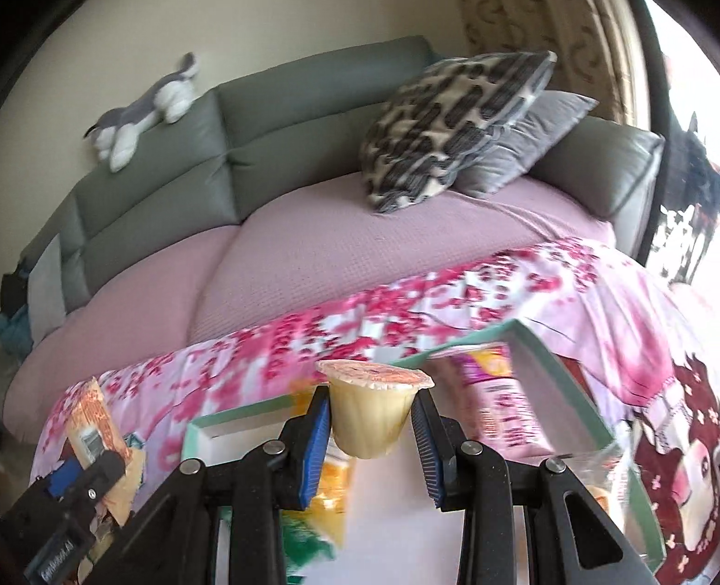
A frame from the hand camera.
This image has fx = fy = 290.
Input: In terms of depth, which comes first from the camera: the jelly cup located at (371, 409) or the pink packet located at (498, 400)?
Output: jelly cup
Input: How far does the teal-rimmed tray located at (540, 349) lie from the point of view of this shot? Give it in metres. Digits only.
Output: 0.182
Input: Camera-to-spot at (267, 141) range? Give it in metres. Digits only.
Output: 0.764
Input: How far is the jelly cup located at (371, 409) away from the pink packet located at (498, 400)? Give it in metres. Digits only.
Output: 0.094
